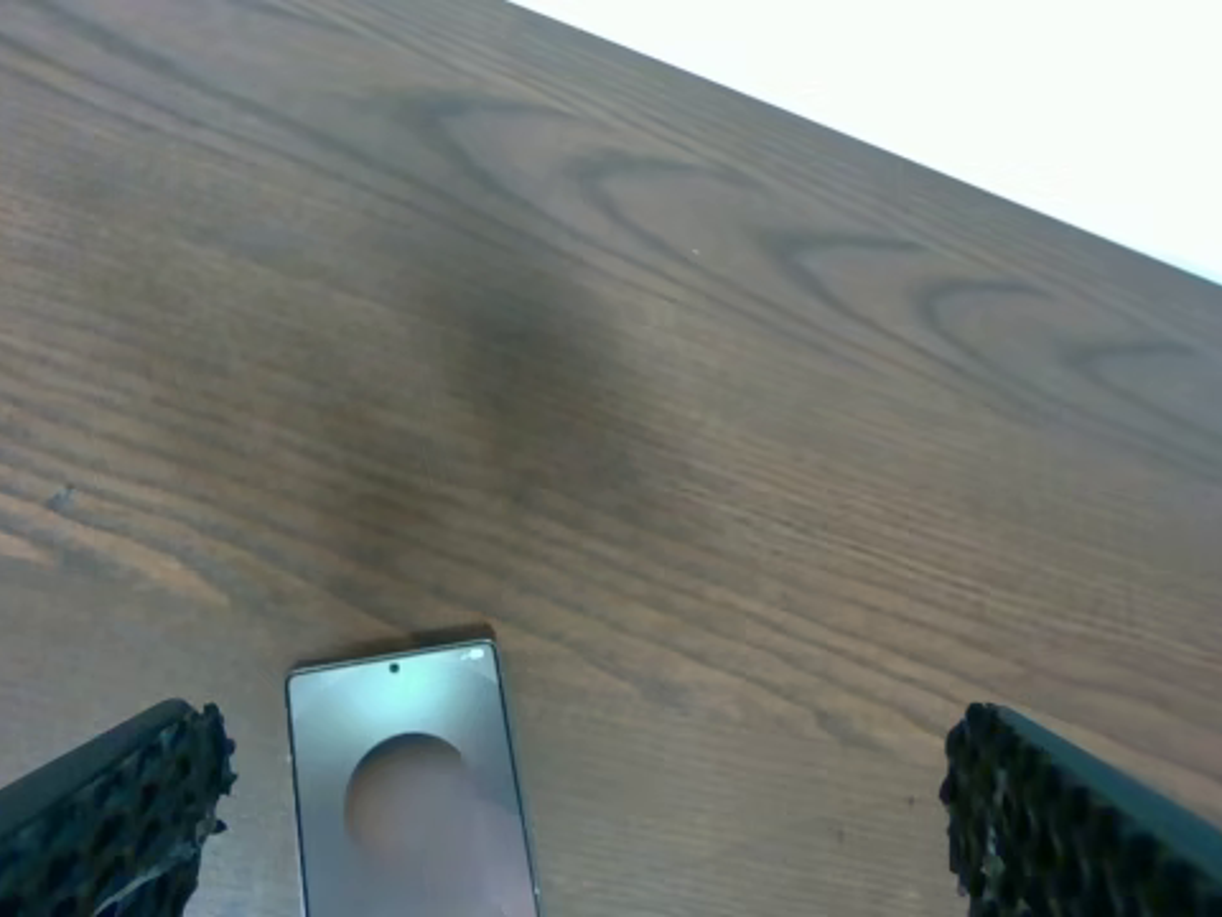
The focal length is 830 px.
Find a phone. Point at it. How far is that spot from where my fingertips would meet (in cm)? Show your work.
Where the fingertips would meet: pixel (581, 752), depth ≈ 9.5 cm
Phone: pixel (416, 844), depth ≈ 28.2 cm
Forward = object depth − fingertip depth = 28.2 − 9.5 = 18.7 cm
Right of the fingertips ≈ -5.9 cm
Down from the fingertips ≈ 9.8 cm
Straight-line distance = √(forward² + right² + down²) = √(18.7² + (-5.9)² + 9.8²) = 21.9 cm
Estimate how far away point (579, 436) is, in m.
0.37
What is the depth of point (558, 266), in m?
0.40
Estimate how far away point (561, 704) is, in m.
0.32
